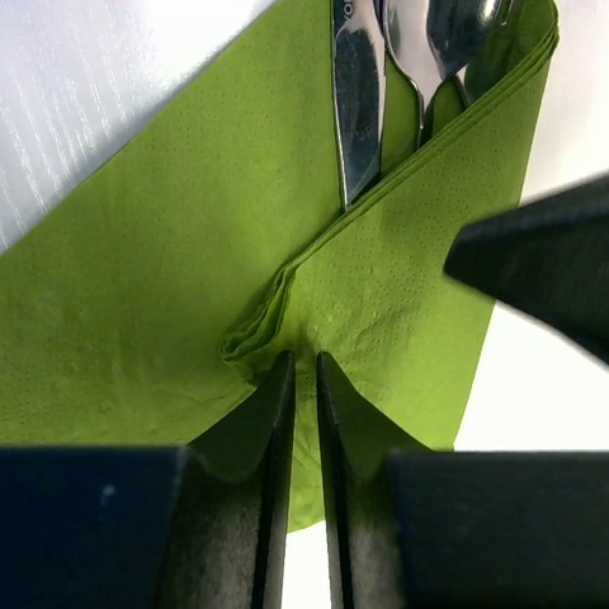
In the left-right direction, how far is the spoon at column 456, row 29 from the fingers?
Right 42 mm
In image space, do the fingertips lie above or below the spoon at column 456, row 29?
Below
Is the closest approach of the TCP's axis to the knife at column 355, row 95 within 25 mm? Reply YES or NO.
NO
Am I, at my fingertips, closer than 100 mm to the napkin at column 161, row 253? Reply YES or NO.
YES
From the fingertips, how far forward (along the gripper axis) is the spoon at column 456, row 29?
62 mm
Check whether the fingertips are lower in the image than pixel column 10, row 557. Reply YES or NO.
NO
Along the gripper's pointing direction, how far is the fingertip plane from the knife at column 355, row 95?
46 mm
